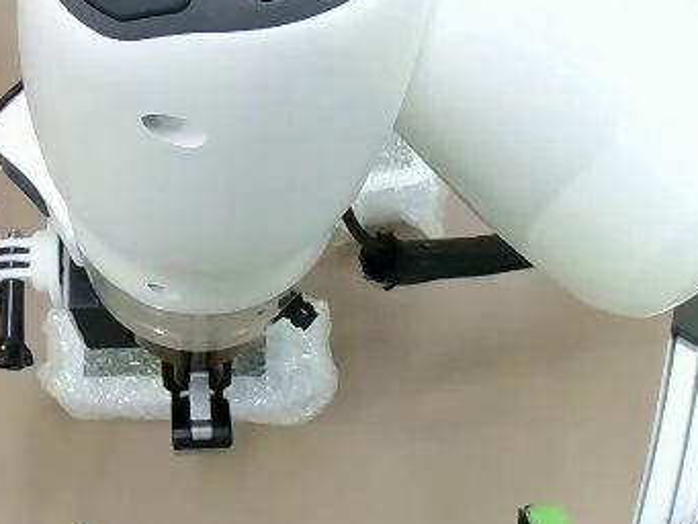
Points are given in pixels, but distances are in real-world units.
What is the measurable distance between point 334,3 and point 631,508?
428mm

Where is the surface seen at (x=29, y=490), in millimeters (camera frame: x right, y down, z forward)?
(-208, 148, 437)

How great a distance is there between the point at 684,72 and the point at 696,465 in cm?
54.8

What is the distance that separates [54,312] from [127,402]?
0.079 meters

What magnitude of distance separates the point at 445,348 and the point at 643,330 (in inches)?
5.59

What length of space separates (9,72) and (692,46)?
1.760 ft

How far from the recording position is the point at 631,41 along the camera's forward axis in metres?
0.150

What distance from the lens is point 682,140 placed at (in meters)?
0.154

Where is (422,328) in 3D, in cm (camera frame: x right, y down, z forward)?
(4.8, 4.3, 48.0)

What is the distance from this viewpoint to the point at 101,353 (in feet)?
1.372

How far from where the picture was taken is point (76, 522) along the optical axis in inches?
17.00

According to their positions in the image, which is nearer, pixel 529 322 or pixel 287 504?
pixel 287 504

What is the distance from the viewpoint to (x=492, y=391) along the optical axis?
1.533ft

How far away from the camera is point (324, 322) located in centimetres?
44.3

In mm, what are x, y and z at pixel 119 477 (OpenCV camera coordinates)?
(-145, 137, 443)

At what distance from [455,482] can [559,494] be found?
0.228 feet

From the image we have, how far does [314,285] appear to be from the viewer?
0.490 metres

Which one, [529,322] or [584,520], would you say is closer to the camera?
[584,520]

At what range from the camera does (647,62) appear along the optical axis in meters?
0.151

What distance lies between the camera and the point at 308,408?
1.409ft
